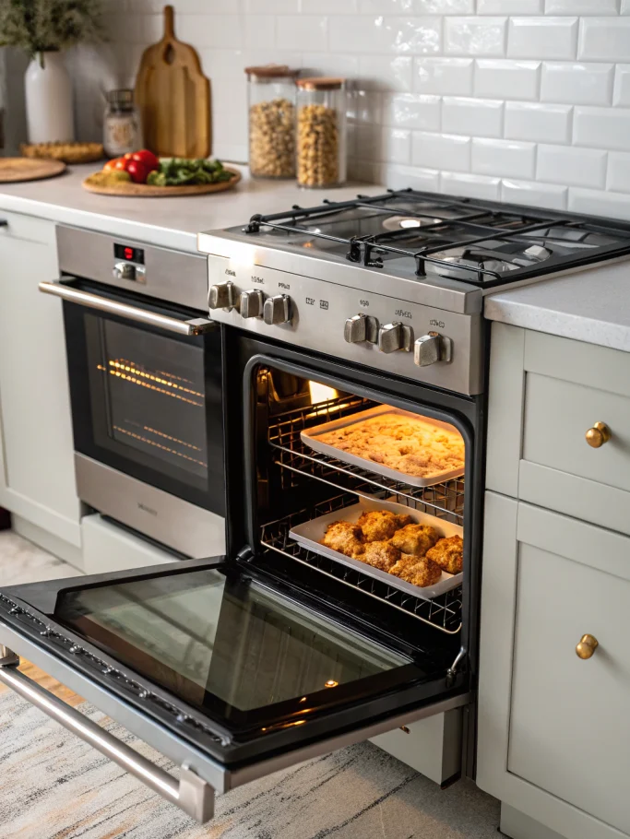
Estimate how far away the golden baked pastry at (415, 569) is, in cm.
188.4
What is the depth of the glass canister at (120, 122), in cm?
319.7
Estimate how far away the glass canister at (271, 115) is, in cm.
281.6
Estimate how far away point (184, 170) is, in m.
2.71
